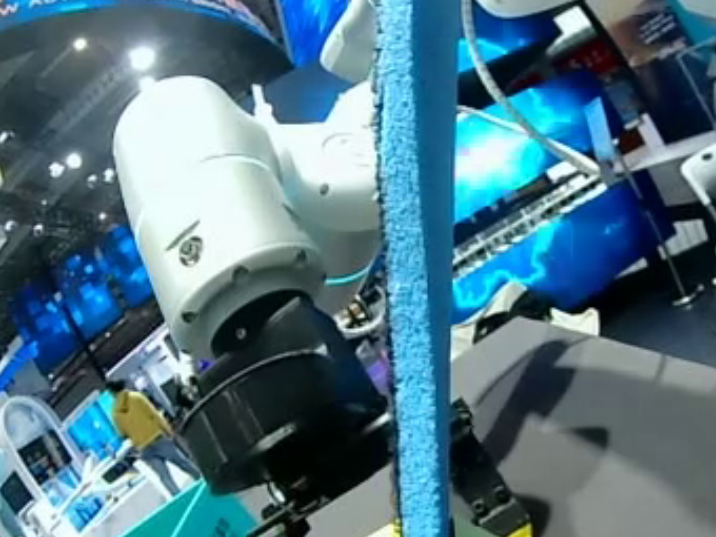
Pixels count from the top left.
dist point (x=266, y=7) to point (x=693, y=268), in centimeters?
Roughly 516.9 cm.

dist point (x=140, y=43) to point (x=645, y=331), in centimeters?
Roughly 545.9 cm.

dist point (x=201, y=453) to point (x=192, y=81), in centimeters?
Roughly 24.7 cm.

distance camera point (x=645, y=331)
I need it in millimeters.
1939 mm, roughly.

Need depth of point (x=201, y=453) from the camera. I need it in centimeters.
About 14.5 cm from the camera.

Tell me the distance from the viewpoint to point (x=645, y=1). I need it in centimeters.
The camera is 376.8 cm from point (x=645, y=1).

